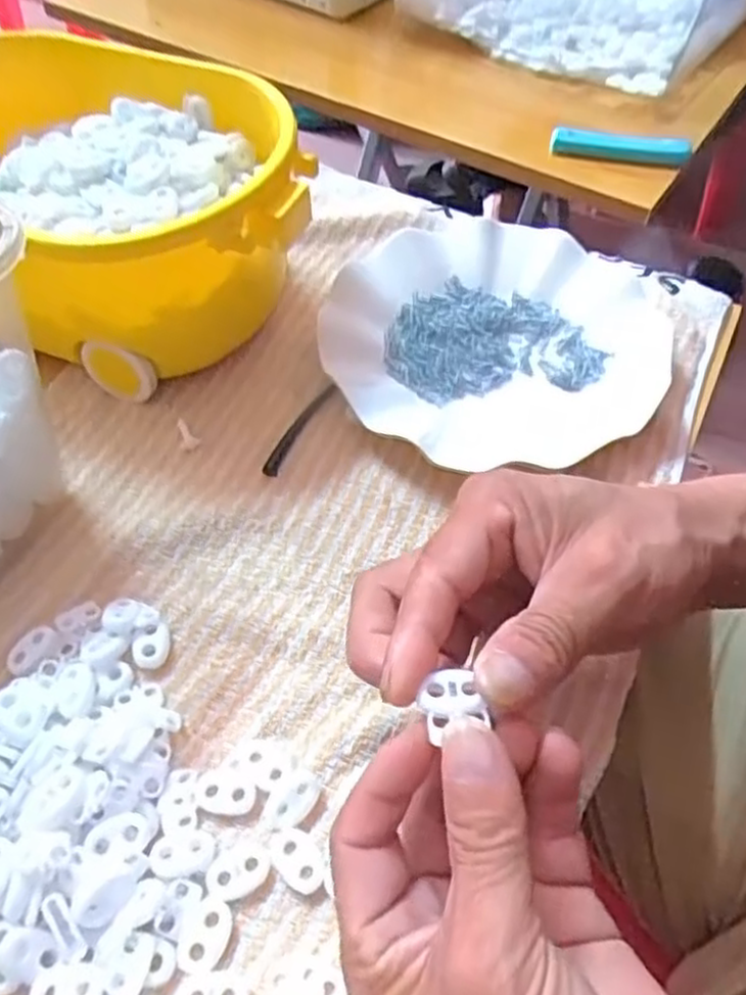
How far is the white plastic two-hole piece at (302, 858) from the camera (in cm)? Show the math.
Endpoints: (278, 833), (318, 890)
Actual size: about 2.5 cm
Size in pixels = sqrt((318 - 278)^2 + (890 - 833)^2) = 70 px
Focal length: about 750 px
Distance from the camera = focal length * actual size / size in pixels = 750 * 2.5 / 70 = 26.8 cm
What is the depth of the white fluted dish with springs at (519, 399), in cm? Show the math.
Endpoints: (317, 346), (672, 346)
Actual size: about 19.8 cm
Size in pixels = 672 - 317 = 355 px
Distance from the camera = focal length * actual size / size in pixels = 750 * 19.8 / 355 = 41.8 cm
